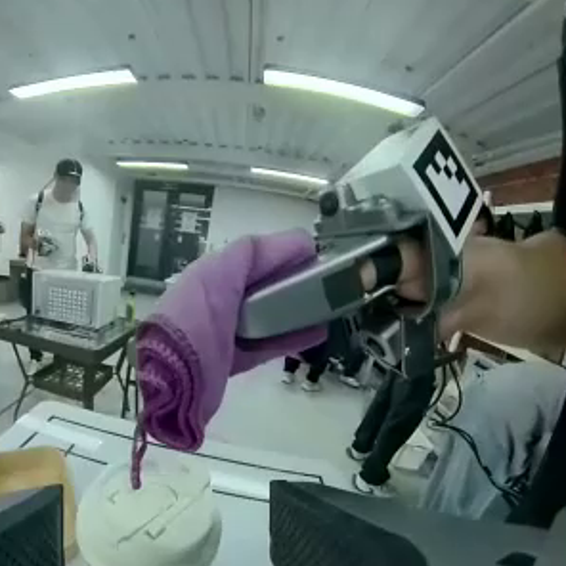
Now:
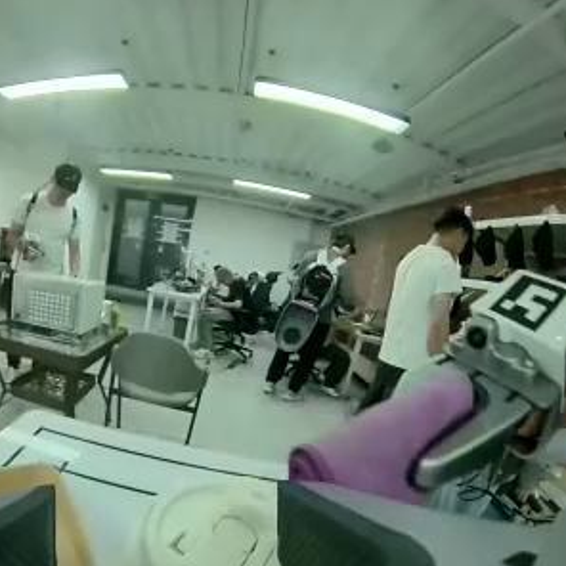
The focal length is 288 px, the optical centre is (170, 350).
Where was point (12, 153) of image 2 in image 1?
[27, 151]
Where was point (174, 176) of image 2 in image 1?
[191, 166]
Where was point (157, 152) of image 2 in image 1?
[172, 142]
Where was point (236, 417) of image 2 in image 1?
[252, 408]
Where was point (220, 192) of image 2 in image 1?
[238, 180]
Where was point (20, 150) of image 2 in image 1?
[34, 147]
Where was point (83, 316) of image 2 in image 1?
[99, 310]
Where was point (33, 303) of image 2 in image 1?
[52, 299]
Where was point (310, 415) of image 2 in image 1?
[328, 406]
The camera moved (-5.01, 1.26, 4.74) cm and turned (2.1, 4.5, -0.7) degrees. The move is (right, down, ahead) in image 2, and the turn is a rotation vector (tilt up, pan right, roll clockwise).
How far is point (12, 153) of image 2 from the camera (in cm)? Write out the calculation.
Same point in image 1: (27, 151)
Lens distortion: too large to triangulate
Estimated depth ≈ 399.3 cm
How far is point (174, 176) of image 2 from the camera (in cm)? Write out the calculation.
Same point in image 1: (191, 166)
Lens distortion: too large to triangulate
Estimated depth ≈ 463.6 cm
